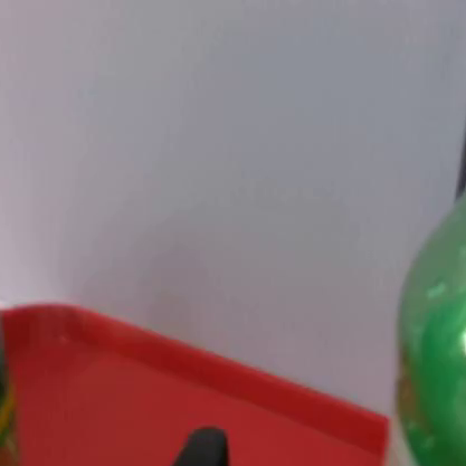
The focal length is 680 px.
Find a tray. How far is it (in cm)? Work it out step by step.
Location: (114, 396)
Edge pixels: (18, 420), (384, 420)
Size in pixels = 384 - 18 = 366 px
Actual size ≈ 16.1 cm
Distance from the camera = focal length × actual size / size in pixels = 680 × 16.1 / 366 = 29.9 cm
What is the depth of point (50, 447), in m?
0.291
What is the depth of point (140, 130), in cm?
28.4
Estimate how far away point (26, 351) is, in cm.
34.3
